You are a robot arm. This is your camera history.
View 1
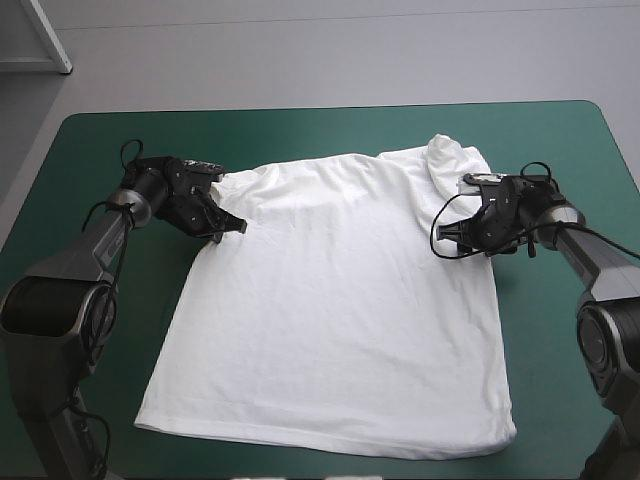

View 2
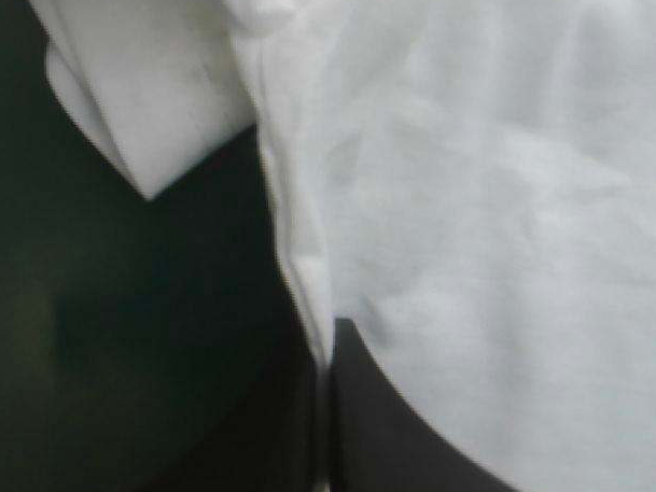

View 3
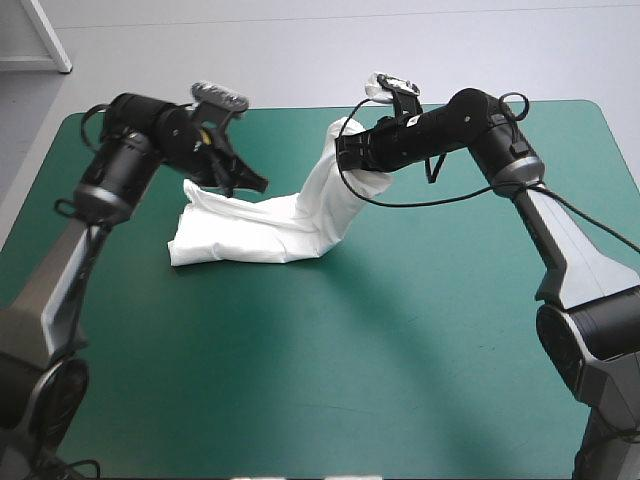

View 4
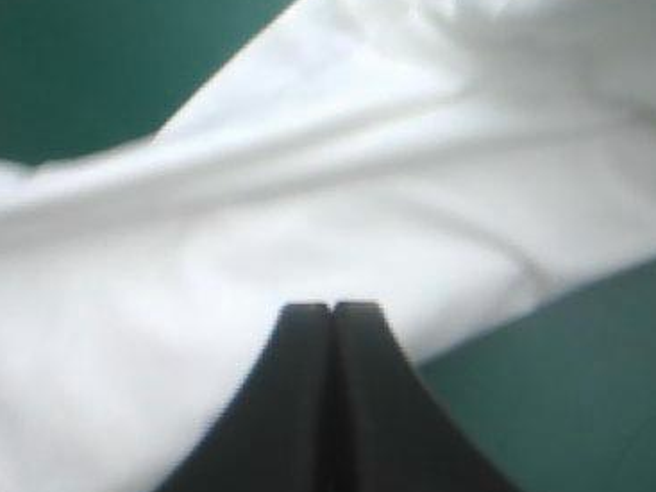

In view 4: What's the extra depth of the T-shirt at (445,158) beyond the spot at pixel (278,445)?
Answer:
22.6 cm
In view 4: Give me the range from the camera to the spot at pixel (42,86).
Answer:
34.1 cm
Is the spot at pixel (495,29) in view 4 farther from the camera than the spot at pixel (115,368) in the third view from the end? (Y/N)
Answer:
Y
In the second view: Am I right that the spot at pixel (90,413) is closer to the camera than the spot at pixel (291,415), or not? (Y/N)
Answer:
N
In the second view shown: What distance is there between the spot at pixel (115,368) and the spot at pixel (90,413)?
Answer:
1.2 cm
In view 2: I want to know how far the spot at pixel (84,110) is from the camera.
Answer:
11.3 cm
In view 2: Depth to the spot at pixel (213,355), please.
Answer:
12.8 cm
